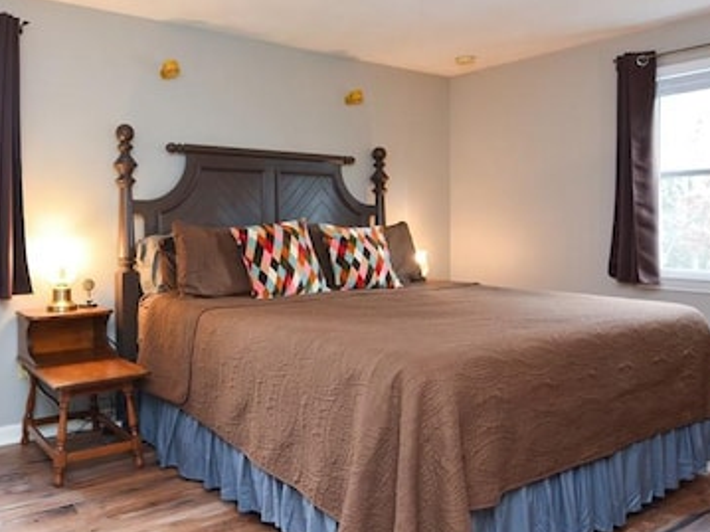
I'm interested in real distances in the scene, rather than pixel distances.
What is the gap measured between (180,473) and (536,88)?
361cm

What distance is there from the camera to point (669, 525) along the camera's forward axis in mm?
2720

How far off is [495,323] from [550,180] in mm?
2501

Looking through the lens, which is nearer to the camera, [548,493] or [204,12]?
[548,493]

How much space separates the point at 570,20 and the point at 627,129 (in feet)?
2.56

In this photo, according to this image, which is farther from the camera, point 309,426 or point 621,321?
point 621,321

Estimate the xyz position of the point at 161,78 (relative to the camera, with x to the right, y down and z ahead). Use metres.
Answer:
(-1.16, -1.12, 3.62)

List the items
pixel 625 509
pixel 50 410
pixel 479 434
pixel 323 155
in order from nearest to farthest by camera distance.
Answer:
pixel 479 434 < pixel 625 509 < pixel 50 410 < pixel 323 155

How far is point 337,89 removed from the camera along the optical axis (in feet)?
15.0

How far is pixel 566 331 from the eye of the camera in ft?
8.23

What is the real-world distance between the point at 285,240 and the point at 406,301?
0.77m

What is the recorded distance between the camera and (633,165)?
13.7 ft

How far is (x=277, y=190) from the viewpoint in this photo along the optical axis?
4.16 m

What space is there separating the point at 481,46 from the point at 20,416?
369cm

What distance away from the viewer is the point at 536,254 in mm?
4903

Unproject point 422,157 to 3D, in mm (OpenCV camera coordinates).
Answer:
(516, -879, 5180)

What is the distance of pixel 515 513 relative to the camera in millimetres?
2213

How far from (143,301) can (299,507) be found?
1496 millimetres

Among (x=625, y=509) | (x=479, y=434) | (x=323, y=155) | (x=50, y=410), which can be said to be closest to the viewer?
(x=479, y=434)

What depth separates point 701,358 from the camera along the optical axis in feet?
9.93

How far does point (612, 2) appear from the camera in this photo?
3644 millimetres

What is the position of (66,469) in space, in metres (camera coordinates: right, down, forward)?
(-1.36, 0.95, 2.91)

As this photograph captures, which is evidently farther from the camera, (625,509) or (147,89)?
(147,89)
